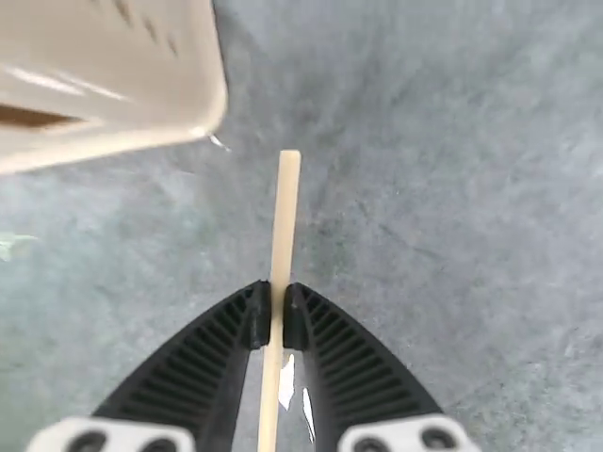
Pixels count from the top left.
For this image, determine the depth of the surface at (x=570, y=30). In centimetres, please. Approx. 17.6 centimetres
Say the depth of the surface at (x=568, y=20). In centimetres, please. Approx. 17.5 centimetres
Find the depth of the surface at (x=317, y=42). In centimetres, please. Approx. 18.6 centimetres
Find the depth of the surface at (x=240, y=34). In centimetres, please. Approx. 18.9 centimetres
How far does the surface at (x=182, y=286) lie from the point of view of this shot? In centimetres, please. Approx. 20.9 centimetres
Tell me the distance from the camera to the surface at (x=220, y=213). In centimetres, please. Approx. 20.2 centimetres
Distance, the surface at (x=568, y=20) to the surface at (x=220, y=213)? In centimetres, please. Approx. 17.1 centimetres
